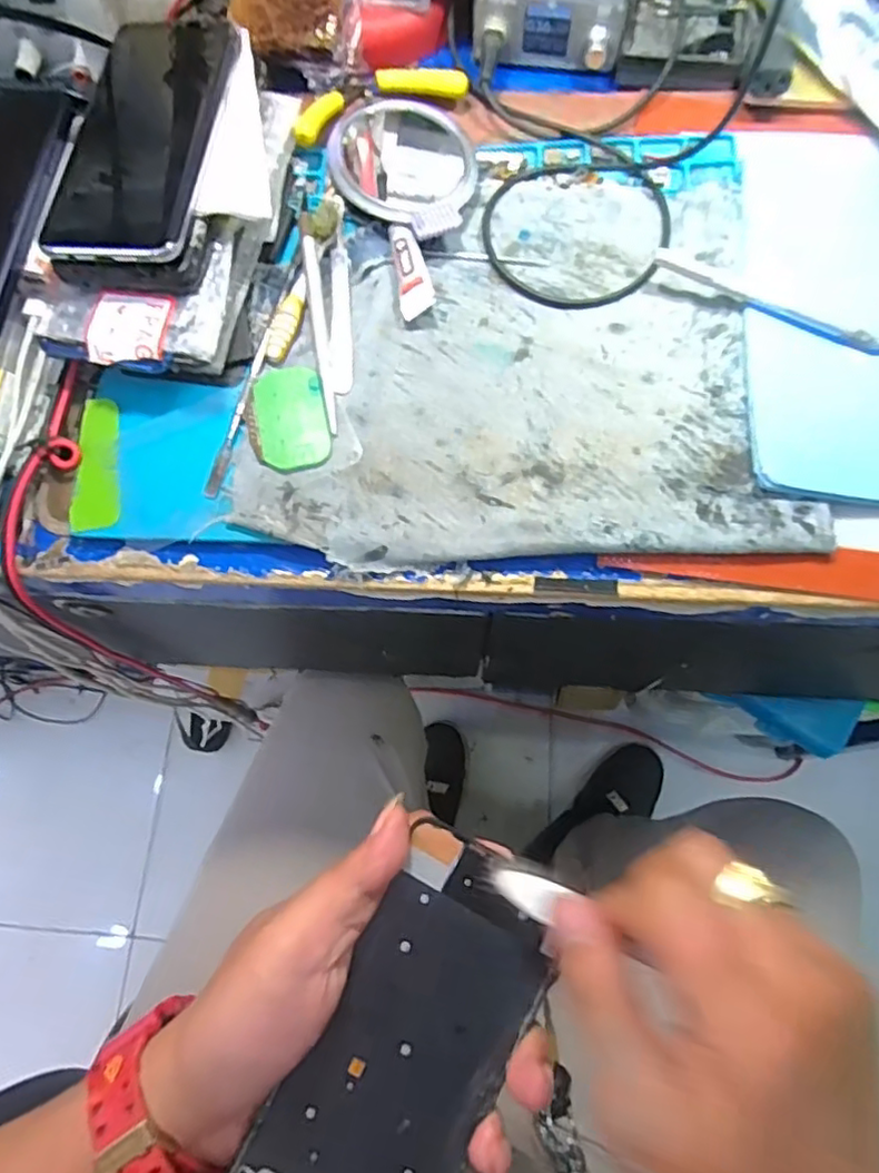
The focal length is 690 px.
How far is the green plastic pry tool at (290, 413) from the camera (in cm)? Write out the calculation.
Opposite edges: (289, 366), (289, 473)
Real size across the line of sight ≈ 5.6 cm
Apparent size = 473 - 366 = 107 px
Distance from the camera = focal length · real size / apparent size = 690 · 5.6 / 107 = 36.1 cm
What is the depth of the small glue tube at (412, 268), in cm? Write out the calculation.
Opposite edges: (397, 225), (411, 322)
Real size across the line of sight ≈ 5.3 cm
Apparent size = √((411 - 397)² + (322 - 225)²) = 98 px
Distance from the camera = focal length · real size / apparent size = 690 · 5.3 / 98 = 37.3 cm
